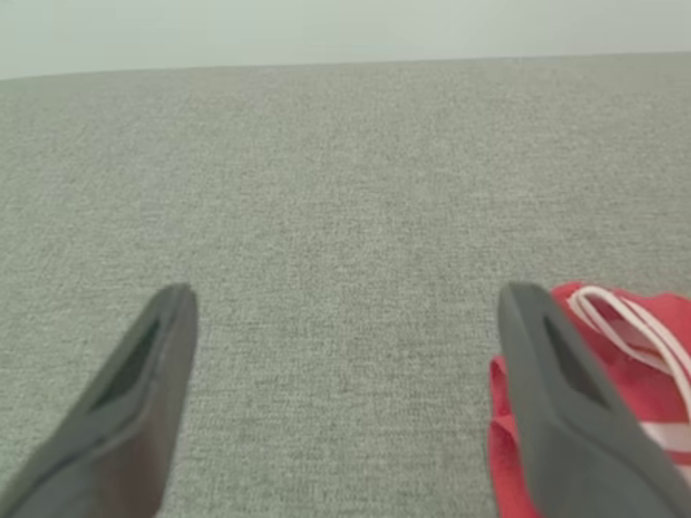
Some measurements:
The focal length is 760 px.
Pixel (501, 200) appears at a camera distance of 29cm.
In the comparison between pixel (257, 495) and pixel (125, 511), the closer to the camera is pixel (125, 511).
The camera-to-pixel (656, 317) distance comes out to 20cm.
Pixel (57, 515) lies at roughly 7cm from the camera.
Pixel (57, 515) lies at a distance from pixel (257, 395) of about 15cm.
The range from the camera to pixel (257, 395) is 22cm.
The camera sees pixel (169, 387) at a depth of 9cm.
